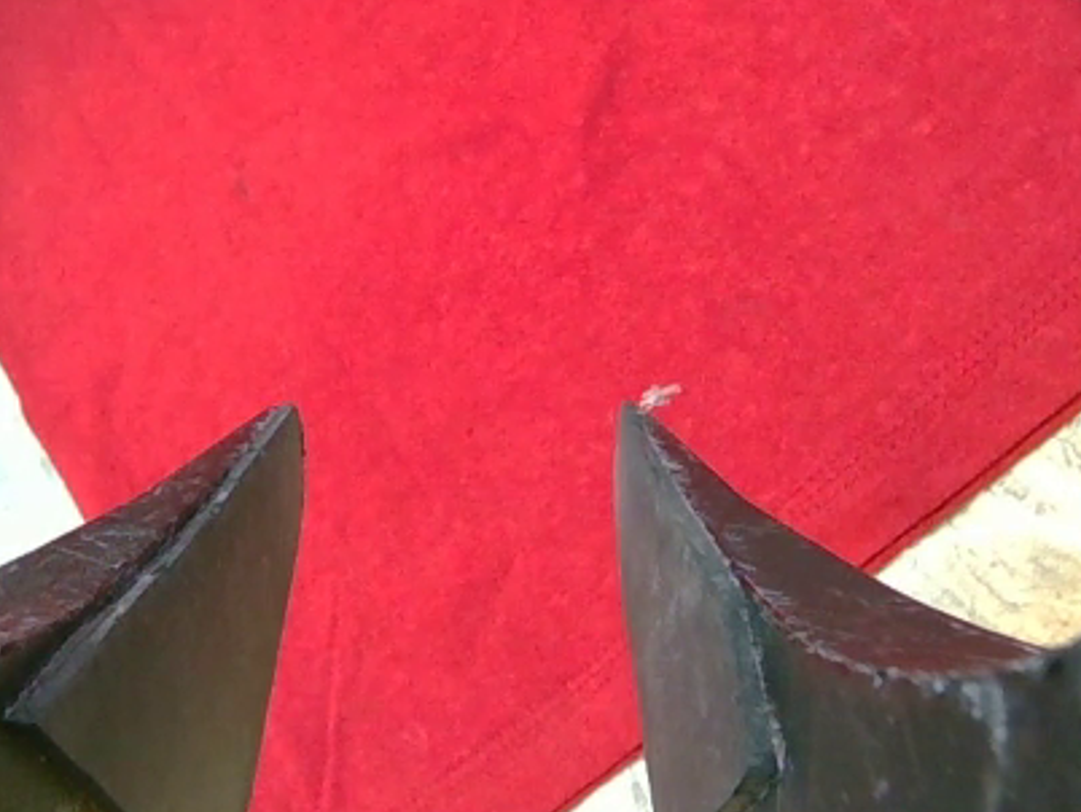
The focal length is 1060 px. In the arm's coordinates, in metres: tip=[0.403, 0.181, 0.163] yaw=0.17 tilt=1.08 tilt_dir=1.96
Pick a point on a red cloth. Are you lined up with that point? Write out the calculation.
Red cloth: pixel (466, 55)
Going straight down, the gripper lands at: (687, 453)
Offset right in the image ≈ -0.065 m
Offset up in the image ≈ 0.123 m
Image right, in the arm's axes = (cos(yaw), sin(yaw)) = (cos(0.17), sin(0.17)) = (0.986, 0.169)
Image up, in the arm's axes = (-sin(yaw), cos(yaw)) = (-0.169, 0.986)
Move = offset right × image right + offset up × image up = -0.065 × (0.986, 0.169) + 0.123 × (-0.169, 0.986) = (-0.085, 0.110) m
Target = tip + move = (0.403, 0.181) + (-0.085, 0.110) = (0.318, 0.291) m
Length of the move = √((-0.085)² + 0.110²) = 0.139 m
Lined up (within 0.02 m)? 0.139 ≥ 0.02, so no
